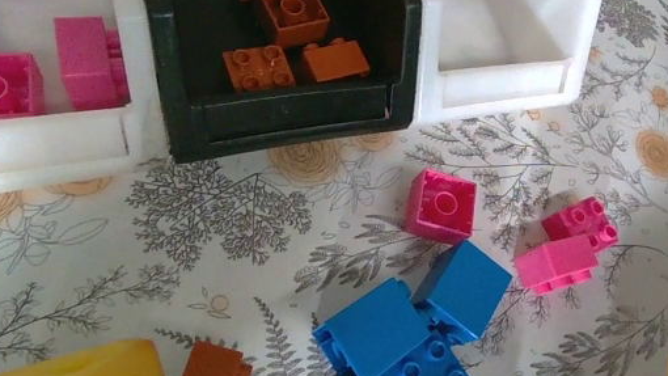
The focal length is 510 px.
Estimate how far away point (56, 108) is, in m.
0.24
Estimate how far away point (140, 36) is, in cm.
19.5
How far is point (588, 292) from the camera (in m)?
0.31
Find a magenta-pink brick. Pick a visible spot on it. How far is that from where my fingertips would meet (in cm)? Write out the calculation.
Where the fingertips would meet: pixel (415, 360), depth ≈ 9.4 cm
Magenta-pink brick: pixel (443, 199), depth ≈ 27.3 cm
Forward = object depth - fingertip depth = 27.3 - 9.4 = 17.9 cm
Right of the fingertips ≈ 1.9 cm
Down from the fingertips ≈ -2.0 cm
Total distance = √(forward² + right² + down²) = √(17.9² + 1.9² + (-2.0)²) = 18.1 cm
